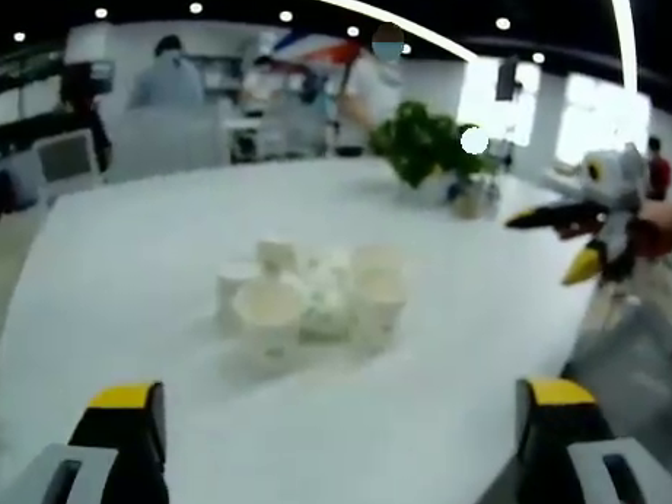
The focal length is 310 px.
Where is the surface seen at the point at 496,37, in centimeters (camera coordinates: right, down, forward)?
(251.3, -332.7, 348.9)

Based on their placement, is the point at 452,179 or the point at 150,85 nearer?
the point at 452,179

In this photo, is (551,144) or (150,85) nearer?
(150,85)

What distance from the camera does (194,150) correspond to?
3.527 ft

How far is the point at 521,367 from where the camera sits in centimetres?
33.9

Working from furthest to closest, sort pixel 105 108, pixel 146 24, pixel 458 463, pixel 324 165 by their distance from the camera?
pixel 146 24 > pixel 105 108 > pixel 324 165 > pixel 458 463

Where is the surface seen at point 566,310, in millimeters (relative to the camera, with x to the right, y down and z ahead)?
(435, 111, 461)

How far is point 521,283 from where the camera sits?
0.54 meters

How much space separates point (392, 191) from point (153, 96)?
186.3cm

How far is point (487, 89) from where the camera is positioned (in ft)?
14.11

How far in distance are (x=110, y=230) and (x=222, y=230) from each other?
27.3 cm

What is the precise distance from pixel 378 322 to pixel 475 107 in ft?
17.85

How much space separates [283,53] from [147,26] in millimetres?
2413

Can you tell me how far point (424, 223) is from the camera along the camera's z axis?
2.524 ft

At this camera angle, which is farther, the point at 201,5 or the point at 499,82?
the point at 201,5

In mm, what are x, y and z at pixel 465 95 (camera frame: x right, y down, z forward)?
(2278, -2727, 4598)

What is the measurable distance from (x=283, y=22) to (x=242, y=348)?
5819 millimetres

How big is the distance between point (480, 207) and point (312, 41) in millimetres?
5476

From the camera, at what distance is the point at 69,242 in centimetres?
48.8

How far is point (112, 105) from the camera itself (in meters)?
2.23

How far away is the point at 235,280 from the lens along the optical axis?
31.7 cm

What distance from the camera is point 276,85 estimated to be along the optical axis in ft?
15.31

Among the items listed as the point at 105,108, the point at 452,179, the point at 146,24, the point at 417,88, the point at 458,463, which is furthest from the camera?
the point at 417,88
